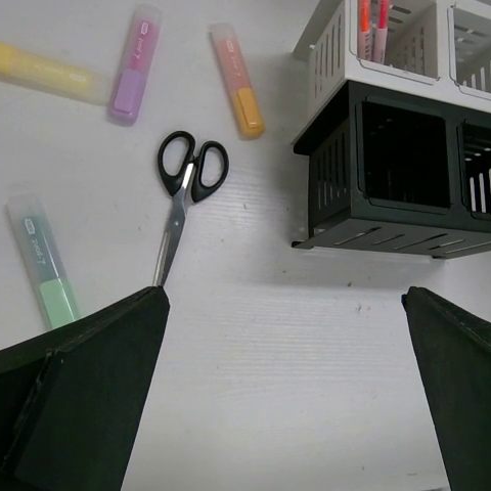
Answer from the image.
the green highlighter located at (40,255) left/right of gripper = left
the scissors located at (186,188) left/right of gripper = left
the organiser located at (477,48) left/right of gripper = right
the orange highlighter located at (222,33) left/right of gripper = left
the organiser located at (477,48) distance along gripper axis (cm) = 32
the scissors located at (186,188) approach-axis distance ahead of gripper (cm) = 19
